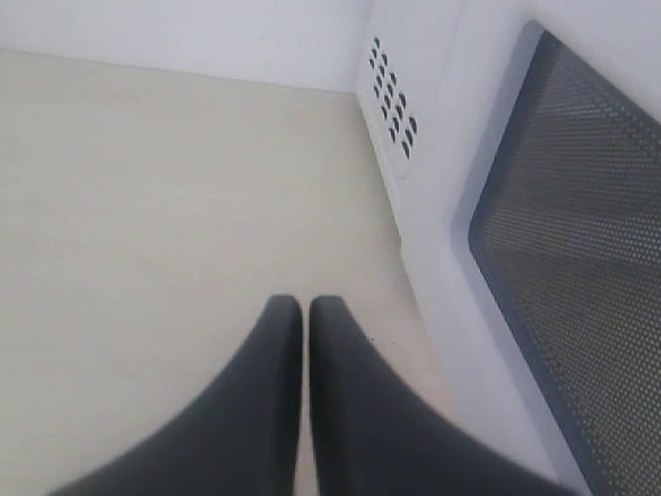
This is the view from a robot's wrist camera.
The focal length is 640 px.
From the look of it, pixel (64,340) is 34.8 cm from the camera.
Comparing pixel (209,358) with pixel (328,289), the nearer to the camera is pixel (209,358).
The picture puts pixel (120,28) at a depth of 59.4 cm.
